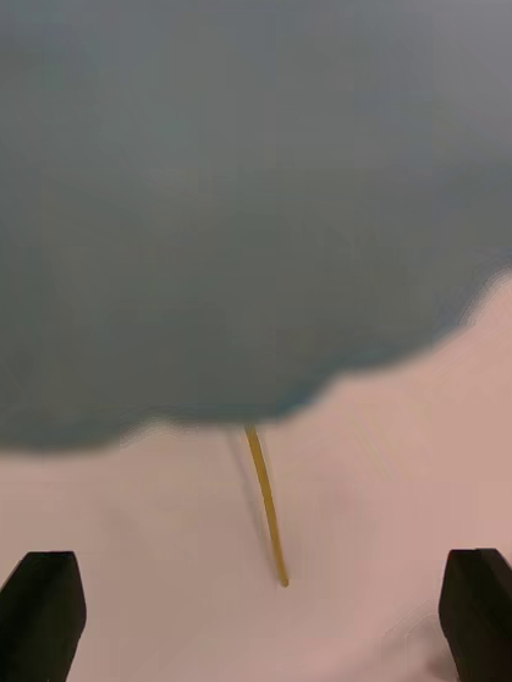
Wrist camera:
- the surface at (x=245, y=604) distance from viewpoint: 20 cm
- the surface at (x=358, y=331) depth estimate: 15 cm
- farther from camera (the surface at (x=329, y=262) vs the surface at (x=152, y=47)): The surface at (x=329, y=262)
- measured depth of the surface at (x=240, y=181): 12 cm
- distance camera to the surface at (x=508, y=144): 12 cm
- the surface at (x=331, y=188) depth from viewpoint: 12 cm
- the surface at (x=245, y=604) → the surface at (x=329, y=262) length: 15 cm
